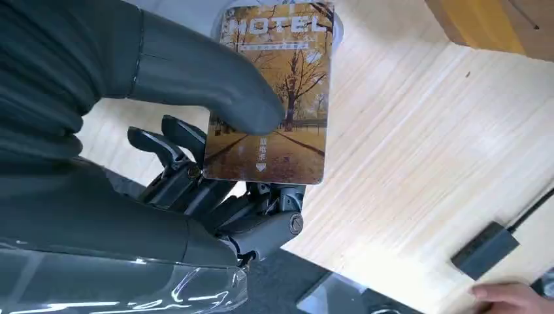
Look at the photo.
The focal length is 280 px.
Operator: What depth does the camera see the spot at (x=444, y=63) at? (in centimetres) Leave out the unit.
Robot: 22.3
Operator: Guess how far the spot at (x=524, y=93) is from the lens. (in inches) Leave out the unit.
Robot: 10.1
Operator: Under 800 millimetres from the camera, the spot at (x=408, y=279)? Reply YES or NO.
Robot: YES.
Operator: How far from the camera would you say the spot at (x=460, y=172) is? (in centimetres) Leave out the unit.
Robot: 28.1
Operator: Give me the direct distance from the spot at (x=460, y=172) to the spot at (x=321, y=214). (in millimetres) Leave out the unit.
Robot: 150
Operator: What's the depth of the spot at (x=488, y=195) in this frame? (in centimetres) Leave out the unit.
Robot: 30.5
